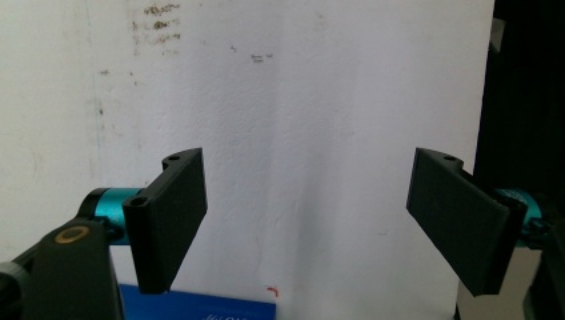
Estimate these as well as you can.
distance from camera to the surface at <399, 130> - 8.4 in
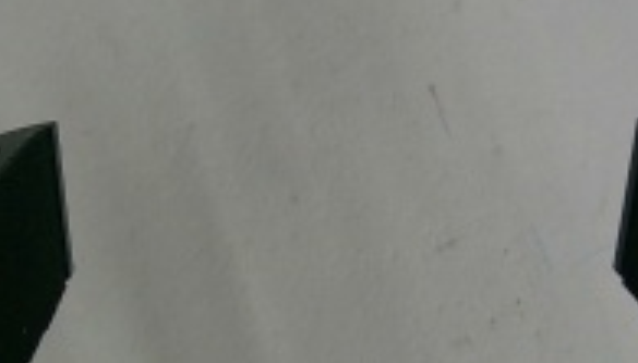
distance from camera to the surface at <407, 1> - 8.2 in
